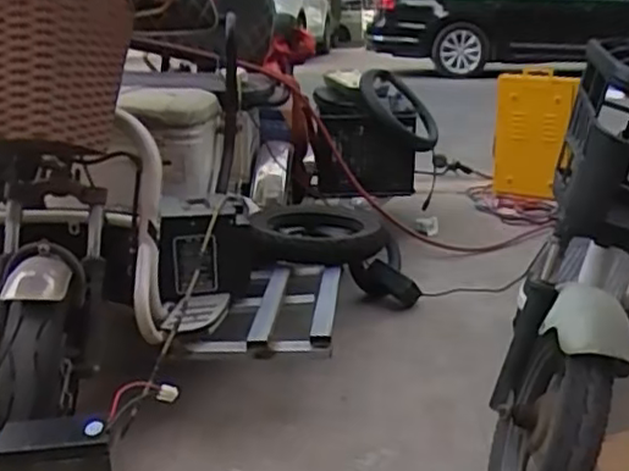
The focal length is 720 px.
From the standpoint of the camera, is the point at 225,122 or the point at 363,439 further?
the point at 225,122

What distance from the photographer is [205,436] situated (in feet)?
4.684

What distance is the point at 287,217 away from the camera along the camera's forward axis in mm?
2087

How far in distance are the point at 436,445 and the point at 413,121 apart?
1.351m

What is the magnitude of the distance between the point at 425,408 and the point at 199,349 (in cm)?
46.5

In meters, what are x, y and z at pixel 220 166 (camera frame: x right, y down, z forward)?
(-0.227, -0.168, 1.760)

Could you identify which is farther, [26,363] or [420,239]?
[420,239]

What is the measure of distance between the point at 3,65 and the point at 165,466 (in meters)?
0.740

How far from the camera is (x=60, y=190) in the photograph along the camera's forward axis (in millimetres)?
1388

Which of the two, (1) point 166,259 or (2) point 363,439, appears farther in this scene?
(1) point 166,259

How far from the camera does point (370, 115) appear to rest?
2305 millimetres

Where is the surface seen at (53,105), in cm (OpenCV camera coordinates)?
(-38.1, -19.1, 108.0)

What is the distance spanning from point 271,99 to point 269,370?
101.3 cm

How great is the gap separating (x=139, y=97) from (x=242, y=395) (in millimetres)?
743

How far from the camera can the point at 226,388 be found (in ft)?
5.165

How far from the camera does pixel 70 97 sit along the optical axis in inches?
44.16

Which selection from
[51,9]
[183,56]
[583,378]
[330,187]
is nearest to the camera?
[583,378]

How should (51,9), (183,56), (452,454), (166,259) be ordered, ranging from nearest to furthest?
(51,9)
(452,454)
(166,259)
(183,56)

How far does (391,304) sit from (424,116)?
75.7 cm

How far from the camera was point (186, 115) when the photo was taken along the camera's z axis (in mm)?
1642

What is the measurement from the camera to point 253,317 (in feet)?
5.226

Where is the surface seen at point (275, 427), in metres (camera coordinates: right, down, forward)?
(-0.075, 0.377, 1.417)

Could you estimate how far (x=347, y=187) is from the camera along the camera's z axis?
2.462 m
